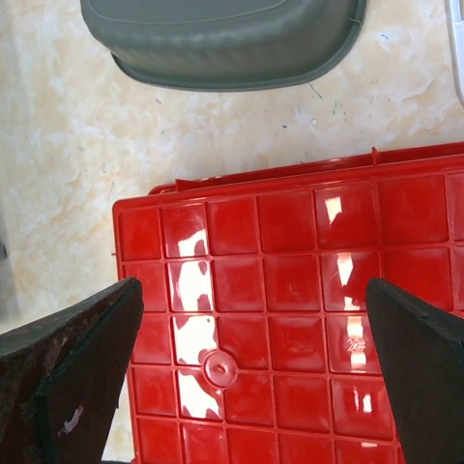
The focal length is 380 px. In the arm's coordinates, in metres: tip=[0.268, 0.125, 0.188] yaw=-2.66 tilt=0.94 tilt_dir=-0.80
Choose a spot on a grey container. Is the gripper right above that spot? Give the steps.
Grey container: pixel (221, 45)
Where the gripper would land: (313, 269)
Gap right in the image ≈ -0.075 m
Gap up in the image ≈ 0.165 m
Image right, in the arm's axes = (cos(yaw), sin(yaw)) = (cos(-2.66), sin(-2.66)) = (-0.886, -0.463)
Image up, in the arm's axes = (-sin(yaw), cos(yaw)) = (0.463, -0.886)
Move = gap right · image right + gap up · image up = -0.075 · (-0.886, -0.463) + 0.165 · (0.463, -0.886) = (0.143, -0.111) m
New position = tip + move = (0.268, 0.125) + (0.143, -0.111) = (0.411, 0.014) m
Distance to move = √(0.143² + (-0.111)²) = 0.181 m
Lined up (within 0.02 m)? 0.181 ≥ 0.02, so no
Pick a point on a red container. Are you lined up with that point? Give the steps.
Red container: pixel (253, 369)
Where the gripper would land: (313, 269)
Gap right in the image ≈ -0.042 m
Gap up in the image ≈ -0.069 m
Image right, in the arm's axes = (cos(yaw), sin(yaw)) = (cos(-2.66), sin(-2.66)) = (-0.886, -0.463)
Image up, in the arm's axes = (-sin(yaw), cos(yaw)) = (0.463, -0.886)
Move = gap right · image right + gap up · image up = -0.042 · (-0.886, -0.463) + (-0.069) · (0.463, -0.886) = (0.005, 0.081) m
New position = tip + move = (0.268, 0.125) + (0.005, 0.081) = (0.273, 0.206) m
Distance to move = √(0.005² + 0.081²) = 0.081 m
Lined up (within 0.02 m)? 0.081 ≥ 0.02, so no
